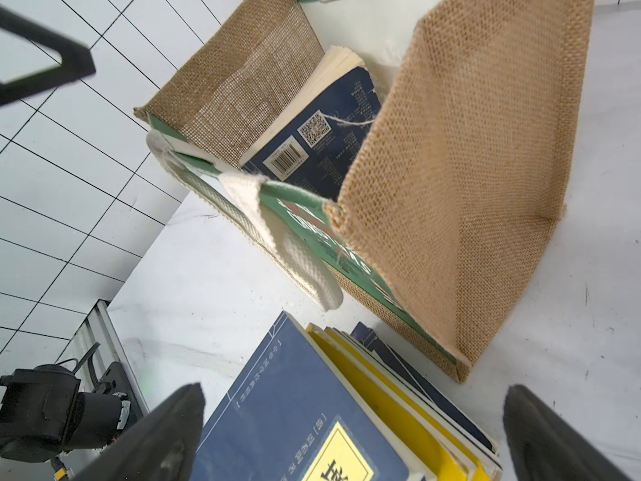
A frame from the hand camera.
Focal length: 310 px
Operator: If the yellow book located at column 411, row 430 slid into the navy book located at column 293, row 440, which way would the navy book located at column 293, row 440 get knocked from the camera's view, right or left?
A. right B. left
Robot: B
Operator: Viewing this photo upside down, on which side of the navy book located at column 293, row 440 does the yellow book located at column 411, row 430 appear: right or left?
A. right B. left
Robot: B
